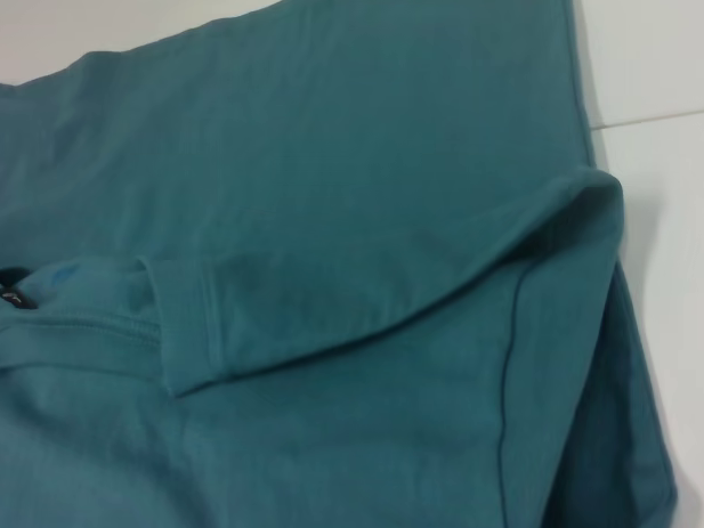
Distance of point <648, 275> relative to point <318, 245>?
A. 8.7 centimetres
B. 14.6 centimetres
B. 14.6 centimetres
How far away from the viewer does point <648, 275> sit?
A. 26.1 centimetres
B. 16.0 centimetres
A. 26.1 centimetres
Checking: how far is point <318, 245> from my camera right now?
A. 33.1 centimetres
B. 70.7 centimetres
A. 33.1 centimetres
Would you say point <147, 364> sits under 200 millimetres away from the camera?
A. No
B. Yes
A. No
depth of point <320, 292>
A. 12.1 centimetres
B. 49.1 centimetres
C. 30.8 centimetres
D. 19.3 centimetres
C. 30.8 centimetres
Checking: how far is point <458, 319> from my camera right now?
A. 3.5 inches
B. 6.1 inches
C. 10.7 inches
C. 10.7 inches
